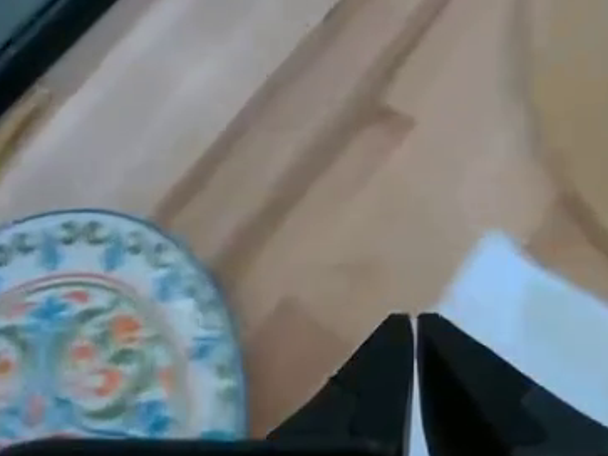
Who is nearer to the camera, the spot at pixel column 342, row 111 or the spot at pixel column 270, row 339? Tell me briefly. the spot at pixel column 270, row 339
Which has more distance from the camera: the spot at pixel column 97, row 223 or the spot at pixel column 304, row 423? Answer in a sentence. The spot at pixel column 97, row 223 is further away.
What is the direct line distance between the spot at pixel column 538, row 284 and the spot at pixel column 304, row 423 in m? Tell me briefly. Looks like 0.163 metres.
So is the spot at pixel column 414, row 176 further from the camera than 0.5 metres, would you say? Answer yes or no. No
